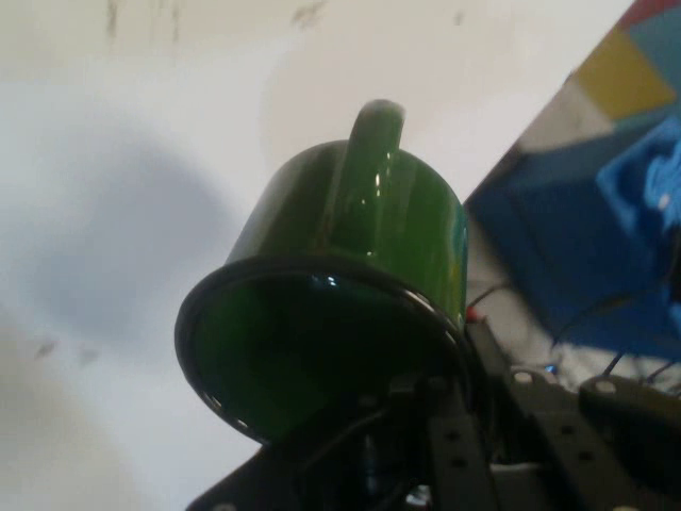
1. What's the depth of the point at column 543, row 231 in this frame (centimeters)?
133.6
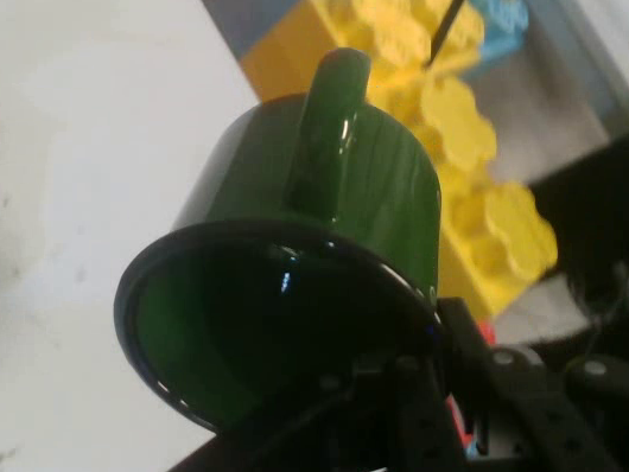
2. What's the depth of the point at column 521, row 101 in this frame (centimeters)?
155.2
